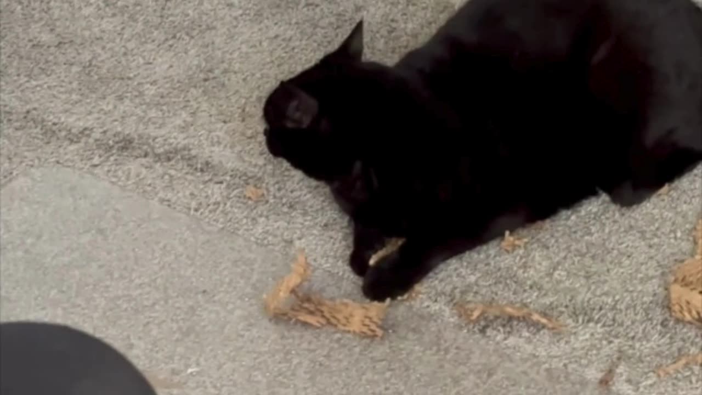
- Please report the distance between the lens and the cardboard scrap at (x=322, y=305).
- Roughly 1.200 m.
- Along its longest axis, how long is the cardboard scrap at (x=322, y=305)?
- It measures roughly 0.095 m.
